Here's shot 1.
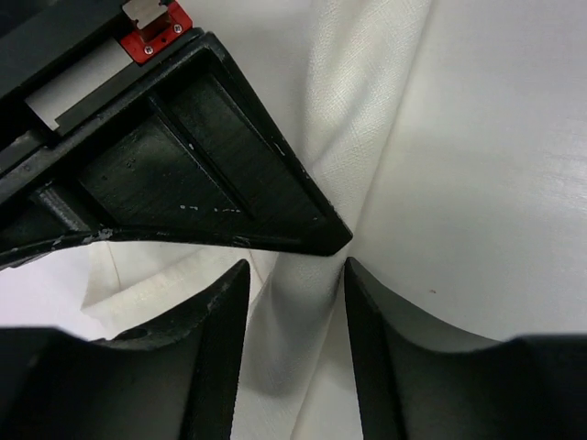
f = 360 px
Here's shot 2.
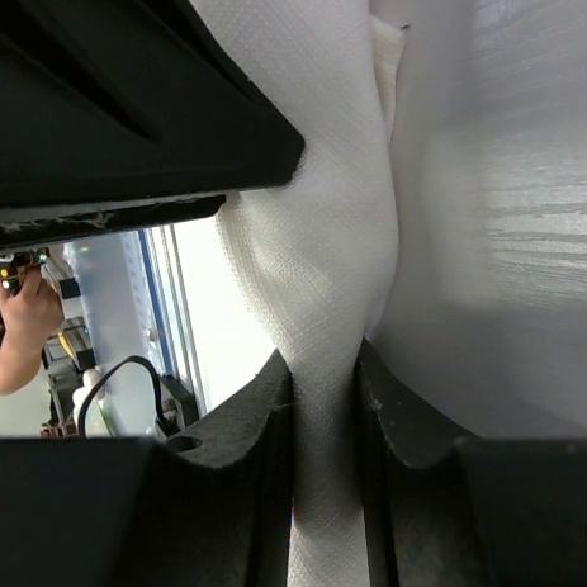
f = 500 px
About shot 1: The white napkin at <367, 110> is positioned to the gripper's right.
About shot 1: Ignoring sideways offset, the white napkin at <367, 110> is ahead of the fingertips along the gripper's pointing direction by 4 centimetres.
